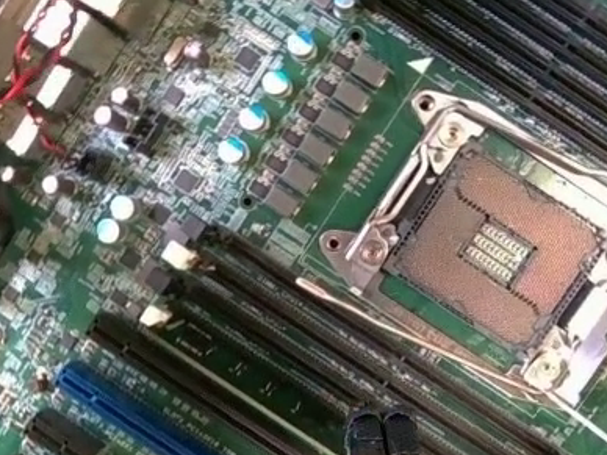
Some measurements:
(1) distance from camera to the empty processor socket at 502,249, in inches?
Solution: 8.0 in from the camera.
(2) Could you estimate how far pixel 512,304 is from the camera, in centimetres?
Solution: Around 20.2 cm.
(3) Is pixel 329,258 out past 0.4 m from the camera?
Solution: No.
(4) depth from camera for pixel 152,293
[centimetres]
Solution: I'd say 21.6 cm.
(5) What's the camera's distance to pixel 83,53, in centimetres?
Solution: It's 19.8 cm away.
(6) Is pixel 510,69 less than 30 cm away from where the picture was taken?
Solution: Yes.
